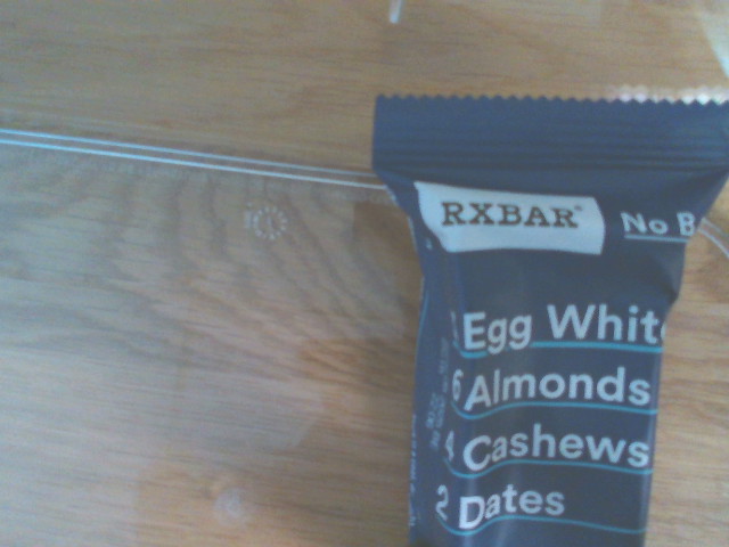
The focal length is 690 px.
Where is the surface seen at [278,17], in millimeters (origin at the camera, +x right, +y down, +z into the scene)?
(-20, -57, 159)

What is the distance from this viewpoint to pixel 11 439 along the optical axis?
0.158 meters

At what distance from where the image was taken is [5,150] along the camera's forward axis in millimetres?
159

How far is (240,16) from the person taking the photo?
15.9cm

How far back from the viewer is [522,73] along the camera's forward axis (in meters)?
0.160

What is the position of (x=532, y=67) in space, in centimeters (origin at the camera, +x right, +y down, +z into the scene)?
(3.8, -4.6, 16.0)

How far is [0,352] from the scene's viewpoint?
0.158m

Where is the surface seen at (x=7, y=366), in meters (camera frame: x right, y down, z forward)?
(-0.081, 0.023, 0.158)

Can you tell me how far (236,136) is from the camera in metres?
0.158

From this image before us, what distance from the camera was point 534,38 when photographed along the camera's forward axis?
0.525ft

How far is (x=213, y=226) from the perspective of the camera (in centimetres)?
16.0

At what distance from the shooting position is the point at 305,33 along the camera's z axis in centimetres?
15.9
